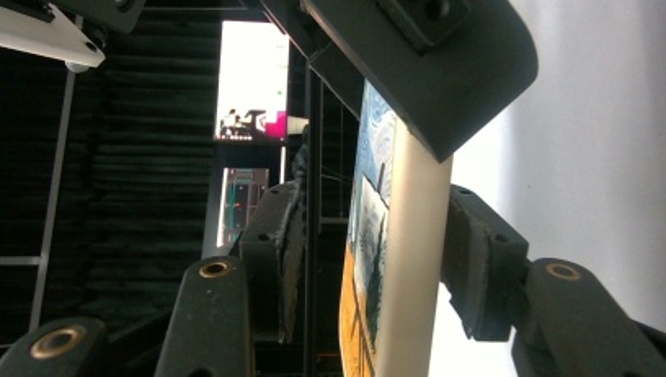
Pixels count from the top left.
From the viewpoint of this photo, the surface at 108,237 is 1.8 m away.
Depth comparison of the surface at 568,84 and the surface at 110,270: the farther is the surface at 110,270.
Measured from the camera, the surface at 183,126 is 1.9 m away.
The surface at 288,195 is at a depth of 0.1 m.
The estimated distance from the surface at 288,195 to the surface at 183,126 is 2.0 m.
